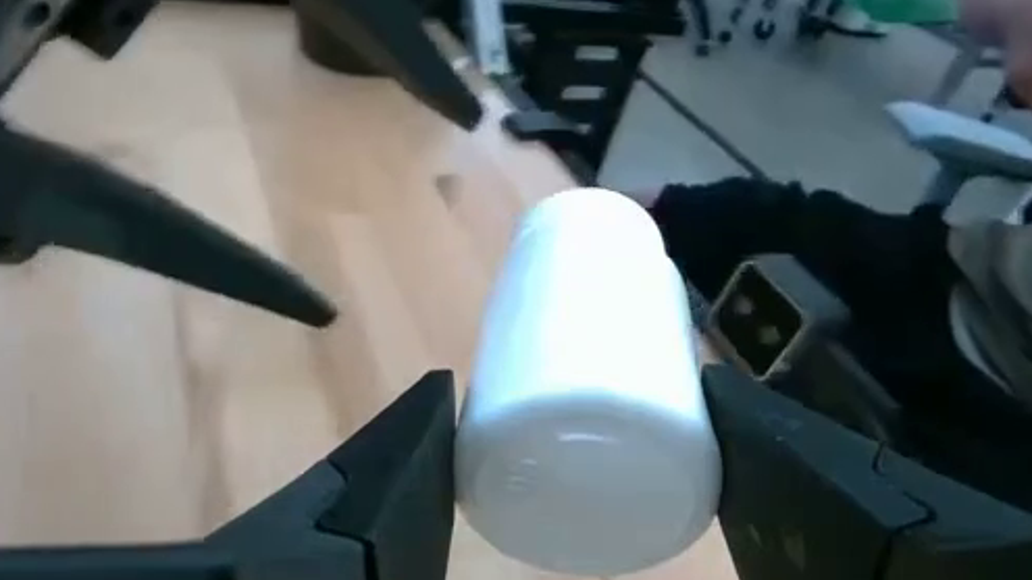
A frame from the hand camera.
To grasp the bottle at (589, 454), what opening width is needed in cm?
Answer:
3.6
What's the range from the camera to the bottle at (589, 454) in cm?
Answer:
9.0
